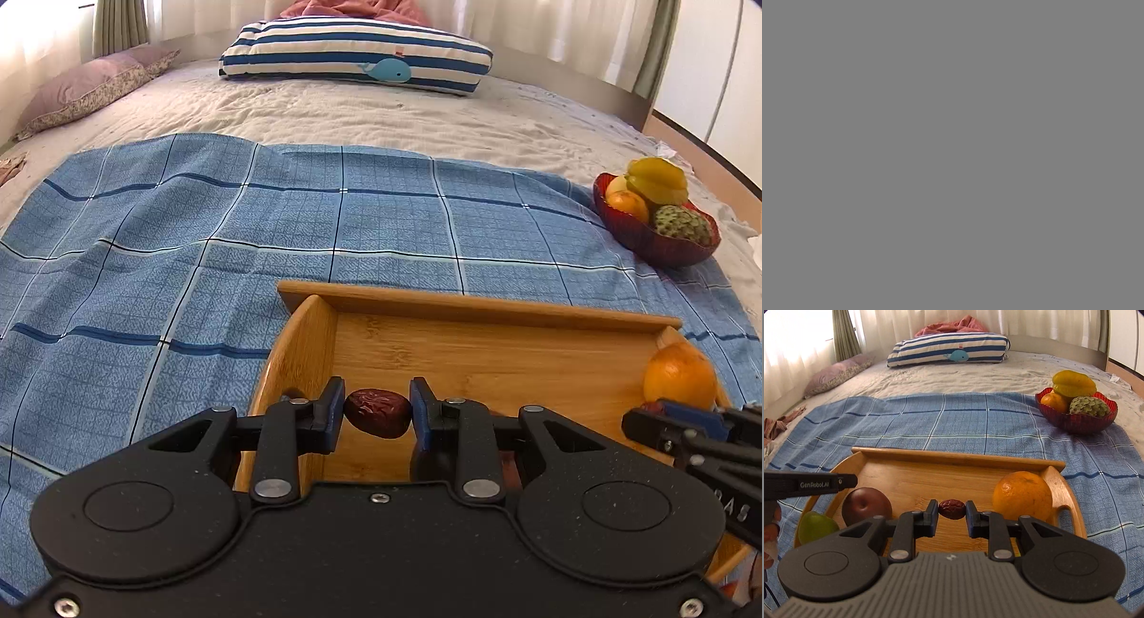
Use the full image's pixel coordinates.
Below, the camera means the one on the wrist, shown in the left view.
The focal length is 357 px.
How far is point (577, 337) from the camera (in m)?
0.259
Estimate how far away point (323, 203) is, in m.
0.346
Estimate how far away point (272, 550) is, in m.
0.044
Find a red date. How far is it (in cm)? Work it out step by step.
Pixel: (379, 413)
Edges: (373, 436), (382, 389)
Span in the image = √((382 − 373)² + (436 − 389)²) = 48 px
Real span ≈ 1.9 cm
Depth = focal length × real span / span in the image = 357 × 1.9 / 48 = 14.1 cm
